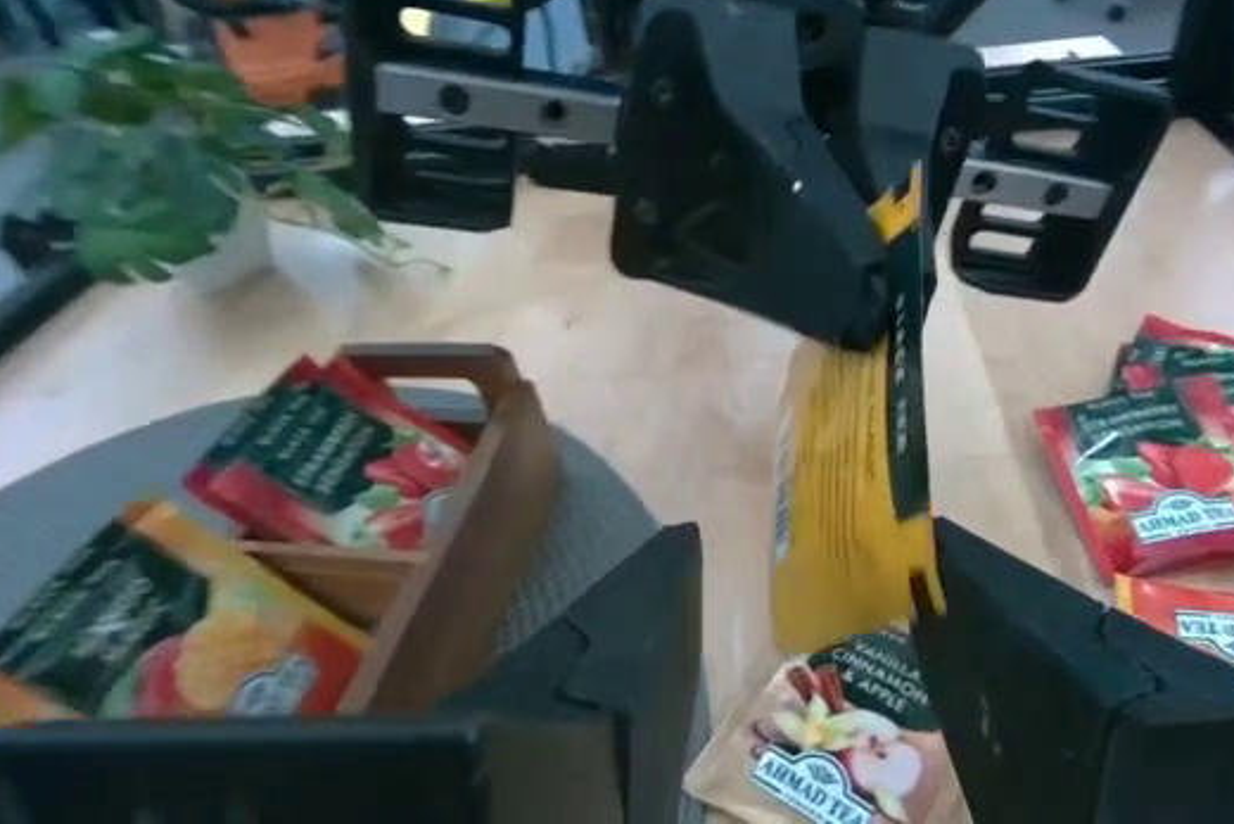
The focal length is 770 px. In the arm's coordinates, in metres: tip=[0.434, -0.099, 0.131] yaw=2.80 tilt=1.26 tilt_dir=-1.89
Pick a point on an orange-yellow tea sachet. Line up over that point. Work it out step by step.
Orange-yellow tea sachet: at (843, 504)
Going straight down, the gripper lands at: (798, 580)
Offset right in the picture ≈ 0.006 m
Offset up in the picture ≈ 0.003 m
Picture right, in the arm's axes = (cos(yaw), sin(yaw)) = (cos(2.80), sin(2.80)) = (-0.942, 0.335)
Picture up, in the arm's axes = (-sin(yaw), cos(yaw)) = (-0.335, -0.942)
Move = offset right × picture right + offset up × picture up = 0.006 × (-0.942, 0.335) + 0.003 × (-0.335, -0.942) = (-0.007, -0.001) m
Target = tip + move = (0.434, -0.099) + (-0.007, -0.001) = (0.427, -0.100) m
Distance to move = √((-0.007)² + (-0.001)²) = 0.007 m
Lined up before the move (within 0.02 m)? 0.007 < 0.02, so yes
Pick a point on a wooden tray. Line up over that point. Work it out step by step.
Wooden tray: at (478, 492)
Going straight down, the gripper lands at: (798, 580)
Offset right in the picture ≈ -0.095 m
Offset up in the picture ≈ 0.100 m
Picture right, in the arm's axes = (cos(yaw), sin(yaw)) = (cos(2.80), sin(2.80)) = (-0.942, 0.335)
Picture up, in the arm's axes = (-sin(yaw), cos(yaw)) = (-0.335, -0.942)
Move = offset right × picture right + offset up × picture up = -0.095 × (-0.942, 0.335) + 0.100 × (-0.335, -0.942) = (0.056, -0.126) m
Target = tip + move = (0.434, -0.099) + (0.056, -0.126) = (0.490, -0.225) m
Distance to move = √(0.056² + (-0.126)²) = 0.138 m
Lined up before the move (within 0.02 m)? 0.138 ≥ 0.02, so no
